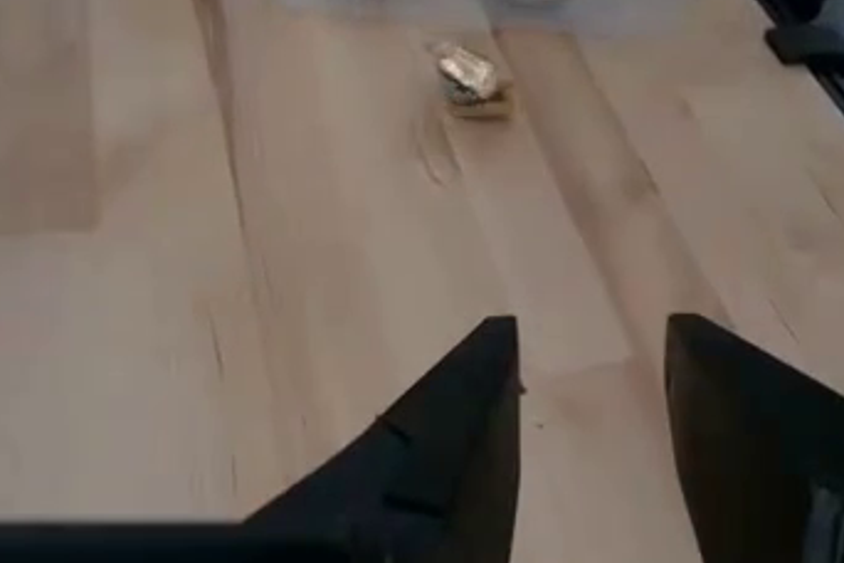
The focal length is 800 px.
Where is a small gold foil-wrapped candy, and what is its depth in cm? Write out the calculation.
Pixel: (479, 92)
Endpoints: (470, 50), (470, 117)
Size in the image = 117 - 50 = 67 px
Actual size ≈ 3.0 cm
Distance = focal length × actual size / size in the image = 800 × 3.0 / 67 = 35.8 cm
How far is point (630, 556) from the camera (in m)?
0.254
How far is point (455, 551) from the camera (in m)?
0.062
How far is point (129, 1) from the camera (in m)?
0.347
